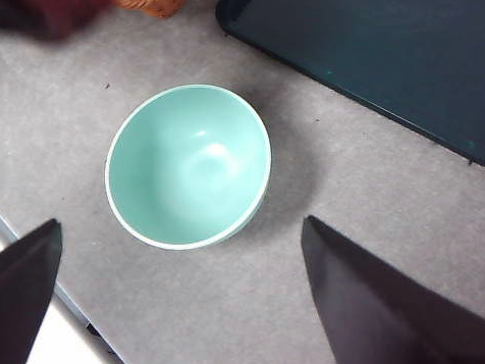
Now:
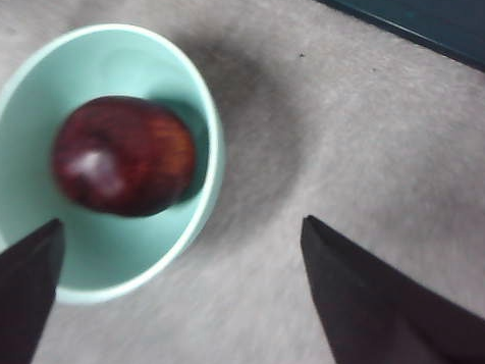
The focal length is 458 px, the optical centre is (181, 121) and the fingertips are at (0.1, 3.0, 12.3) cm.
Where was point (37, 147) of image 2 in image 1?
[134, 162]
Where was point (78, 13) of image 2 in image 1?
[161, 79]
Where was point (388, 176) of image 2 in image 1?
[370, 199]
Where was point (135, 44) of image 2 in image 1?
[214, 97]
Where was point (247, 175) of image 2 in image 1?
[277, 194]
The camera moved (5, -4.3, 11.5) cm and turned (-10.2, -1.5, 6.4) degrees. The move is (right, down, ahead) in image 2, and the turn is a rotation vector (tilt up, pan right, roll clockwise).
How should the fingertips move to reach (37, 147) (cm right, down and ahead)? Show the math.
In image 1: (134, 162)
Lens distortion: small
Corrected for the turn = (134, 162) rotated by (10.2, 1.5, -6.4) degrees = (146, 85)
Parallax in x = 146 - 37 = 109 px
Pixels from centre = 146 - 181 = -35 px
Depth = (focal length * move right - pixels from centre * move ahead) / parallax = (458 * 5 - (-35) * 11.5) / 109 = (2290 - (-402.5)) / 109 = 2692.5 / 109 = 24.7 cm
Right of the camera = (x - centre x) * depth / focal length = (37 - 181) * 24.7 / 458 = -7.8 cm
Down from the camera = (y - centre y) * depth / focal length = (147 - 121) * 24.7 / 458 = 1.4 cm
Offset = (right, down, depth) - fingertips = (-7.8, 1.4, 24.7) - (0.1, 3.0, 12.3) = (-7.9, -1.6, 12.4) cm
Would closing now pinch that exact spot? no
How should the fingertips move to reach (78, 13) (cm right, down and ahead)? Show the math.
In image 1: (161, 79)
Lens distortion: small
Corrected for the turn = (161, 79) rotated by (10.2, 1.5, -6.4) degrees = (163, -3)
Parallax in x = 163 - 78 = 85 px
Pixels from centre = 163 - 181 = -18 px
Depth = (focal length * move right - pixels from centre * move ahead) / parallax = (458 * 5 - (-18) * 11.5) / 85 = (2290 - (-207)) / 85 = 2497 / 85 = 29.4 cm
Right of the camera = (x - centre x) * depth / focal length = (78 - 181) * 29.4 / 458 = -6.6 cm
Down from the camera = (y - centre y) * depth / focal length = (13 - 121) * 29.4 / 458 = -6.9 cm
Offset = (right, down, depth) - fingertips = (-6.6, -6.9, 29.4) - (0.1, 3.0, 12.3) = (-6.7, -9.9, 17.1) cm
Would closing now pinch that exact spot? no
